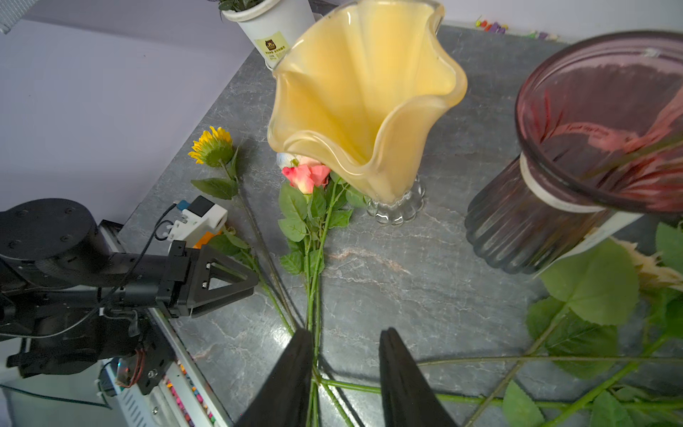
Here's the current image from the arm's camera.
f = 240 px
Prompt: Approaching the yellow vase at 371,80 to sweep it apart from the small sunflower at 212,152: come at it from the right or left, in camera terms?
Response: left

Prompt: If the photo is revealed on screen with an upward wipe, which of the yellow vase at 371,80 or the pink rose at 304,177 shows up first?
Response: the pink rose

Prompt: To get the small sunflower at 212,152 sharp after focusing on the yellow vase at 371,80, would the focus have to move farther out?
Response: yes

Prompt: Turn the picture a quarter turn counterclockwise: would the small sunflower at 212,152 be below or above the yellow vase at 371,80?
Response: below

